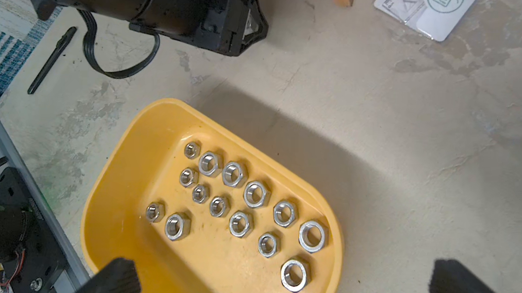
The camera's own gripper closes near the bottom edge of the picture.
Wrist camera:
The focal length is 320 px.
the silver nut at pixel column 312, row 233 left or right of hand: right
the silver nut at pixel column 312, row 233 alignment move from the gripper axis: right 2.5 cm, then down 14.3 cm
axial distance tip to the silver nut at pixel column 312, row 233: 14.7 cm
